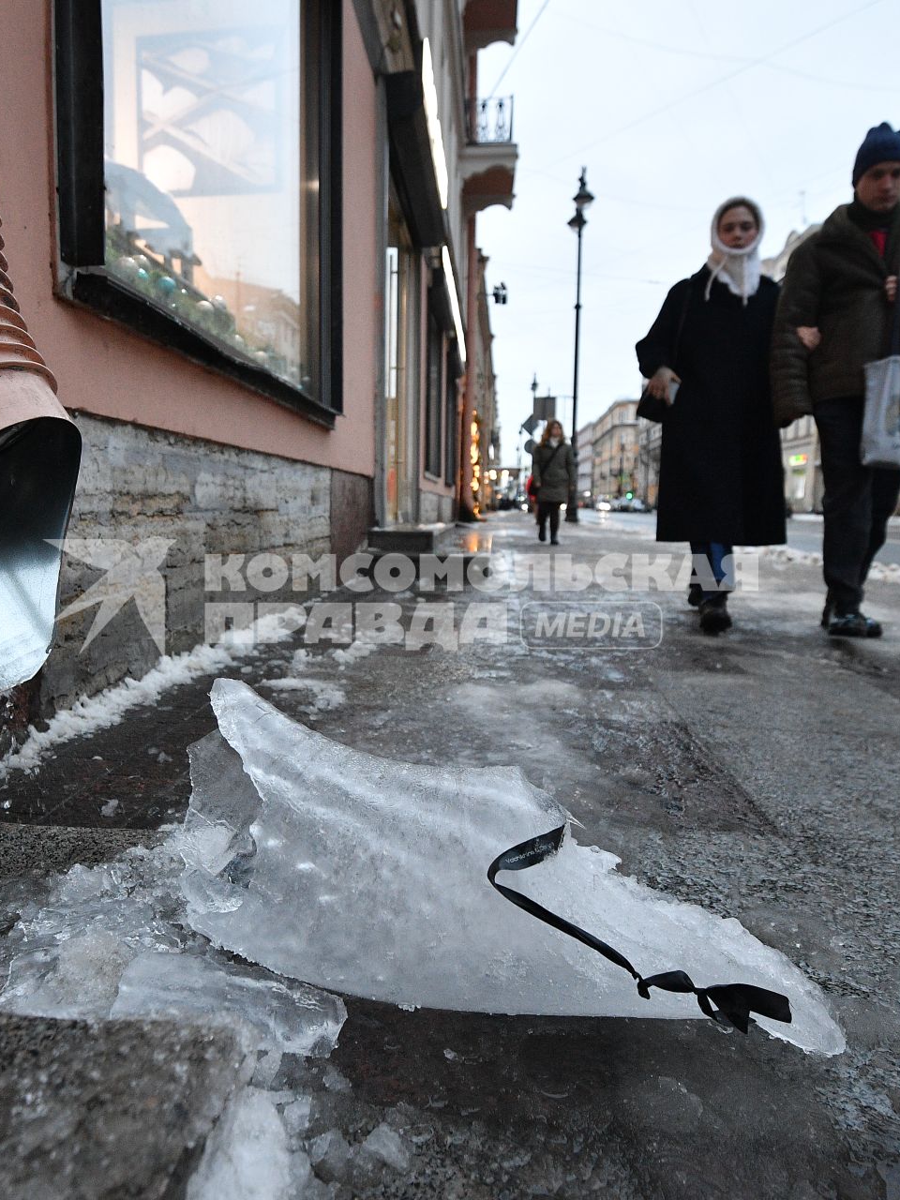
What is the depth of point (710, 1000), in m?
0.89
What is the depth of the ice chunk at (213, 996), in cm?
95.9
